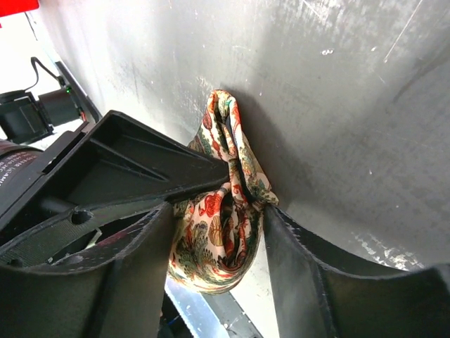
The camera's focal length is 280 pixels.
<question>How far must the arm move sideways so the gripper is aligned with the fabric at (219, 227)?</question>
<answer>Right by 0.1 cm.</answer>
